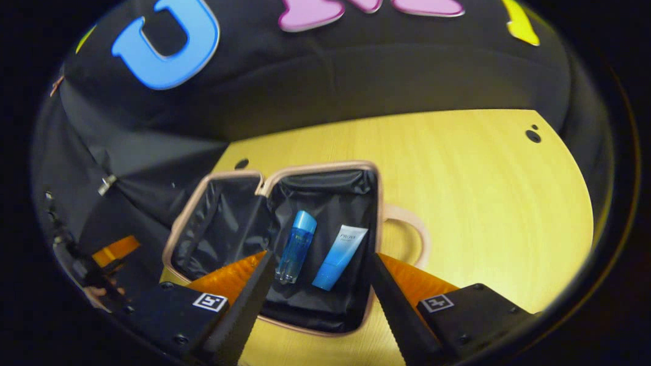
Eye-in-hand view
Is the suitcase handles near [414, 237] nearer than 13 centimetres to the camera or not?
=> No.
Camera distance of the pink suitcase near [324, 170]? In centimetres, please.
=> 36.8 centimetres from the camera.
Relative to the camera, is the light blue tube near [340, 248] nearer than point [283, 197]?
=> Yes.
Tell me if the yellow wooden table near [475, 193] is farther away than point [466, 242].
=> Yes.
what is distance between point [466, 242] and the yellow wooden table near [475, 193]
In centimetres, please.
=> About 11.4 centimetres.
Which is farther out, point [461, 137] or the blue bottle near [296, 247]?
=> Point [461, 137] is more distant.
